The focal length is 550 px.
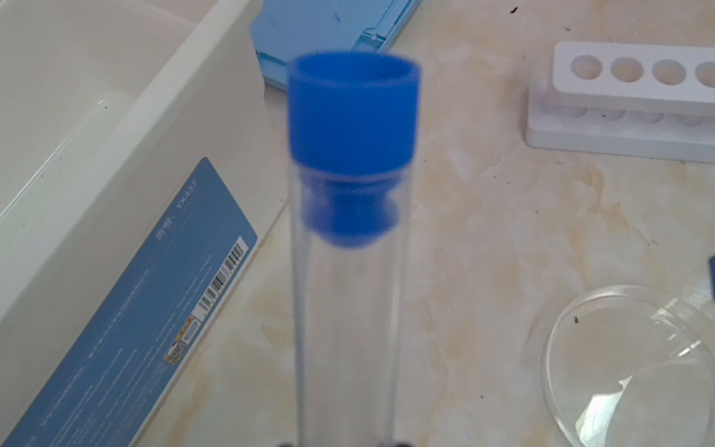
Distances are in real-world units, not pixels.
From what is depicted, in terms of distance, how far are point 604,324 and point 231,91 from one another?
9.00 inches

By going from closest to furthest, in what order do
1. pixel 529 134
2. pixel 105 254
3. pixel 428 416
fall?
pixel 105 254
pixel 428 416
pixel 529 134

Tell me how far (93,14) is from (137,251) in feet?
0.611

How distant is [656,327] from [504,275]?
0.081 m

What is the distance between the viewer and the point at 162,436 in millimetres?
323

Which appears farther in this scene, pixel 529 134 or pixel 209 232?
pixel 529 134

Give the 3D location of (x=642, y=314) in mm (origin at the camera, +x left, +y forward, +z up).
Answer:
(-154, 312, -45)

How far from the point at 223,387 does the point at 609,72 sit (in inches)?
10.97

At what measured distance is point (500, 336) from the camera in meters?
0.318

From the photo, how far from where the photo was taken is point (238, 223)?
1.012ft

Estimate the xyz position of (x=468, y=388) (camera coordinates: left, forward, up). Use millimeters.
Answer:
(-59, 310, -81)

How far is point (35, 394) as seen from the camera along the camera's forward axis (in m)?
0.217

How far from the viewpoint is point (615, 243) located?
1.079ft

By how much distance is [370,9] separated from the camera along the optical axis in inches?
16.47

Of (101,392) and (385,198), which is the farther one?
(101,392)

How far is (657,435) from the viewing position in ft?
0.950

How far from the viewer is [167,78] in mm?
199
